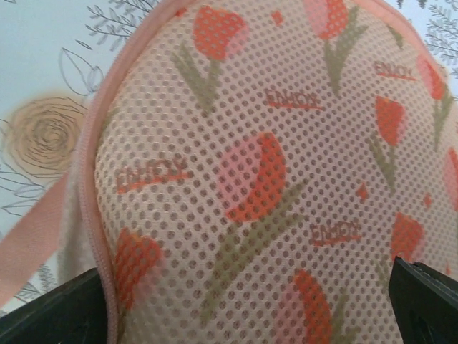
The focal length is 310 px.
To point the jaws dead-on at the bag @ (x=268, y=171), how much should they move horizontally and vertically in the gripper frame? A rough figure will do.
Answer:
Right 0 cm; up 3 cm.
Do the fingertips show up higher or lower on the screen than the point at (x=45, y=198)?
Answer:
Lower.
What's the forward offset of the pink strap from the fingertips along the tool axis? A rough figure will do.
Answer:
2 cm.
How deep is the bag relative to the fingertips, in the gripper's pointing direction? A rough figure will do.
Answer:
2 cm.
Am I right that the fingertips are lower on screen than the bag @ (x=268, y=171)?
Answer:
Yes.
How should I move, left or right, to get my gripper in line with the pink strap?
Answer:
Left.
